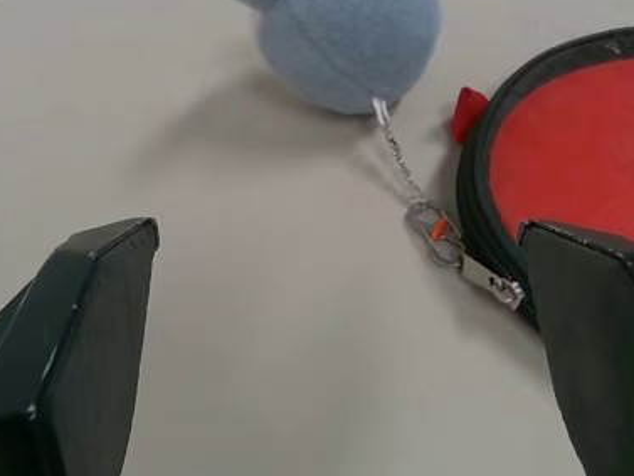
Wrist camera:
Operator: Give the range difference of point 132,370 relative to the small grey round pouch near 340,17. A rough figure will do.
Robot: -5 inches
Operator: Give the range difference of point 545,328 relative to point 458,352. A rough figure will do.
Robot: -4 inches
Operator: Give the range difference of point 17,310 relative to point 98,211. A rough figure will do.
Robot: -7 inches
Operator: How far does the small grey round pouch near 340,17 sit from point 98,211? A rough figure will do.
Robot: 5 inches
